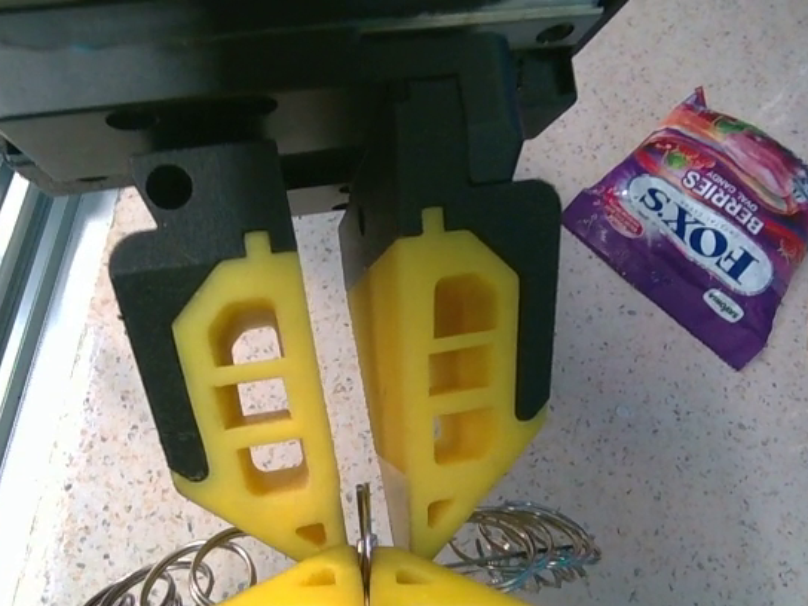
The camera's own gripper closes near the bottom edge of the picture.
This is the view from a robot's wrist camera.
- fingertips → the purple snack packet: 33.1 centimetres
